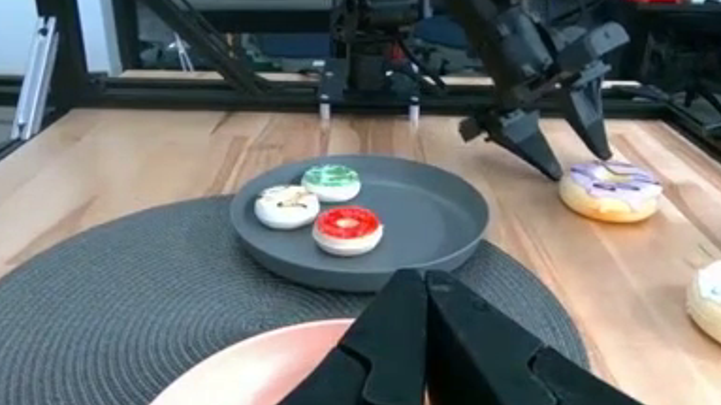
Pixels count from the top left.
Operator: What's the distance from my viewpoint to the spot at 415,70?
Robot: Its depth is about 75.2 cm.
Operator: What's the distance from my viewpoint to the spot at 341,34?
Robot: Its depth is about 70.3 cm.
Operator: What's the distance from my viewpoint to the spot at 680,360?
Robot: Its depth is about 35.1 cm.
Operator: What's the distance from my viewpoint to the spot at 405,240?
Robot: Its depth is about 45.6 cm.
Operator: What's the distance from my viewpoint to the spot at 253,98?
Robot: Its depth is about 74.2 cm.
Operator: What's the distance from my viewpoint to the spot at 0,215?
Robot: Its depth is about 48.7 cm.
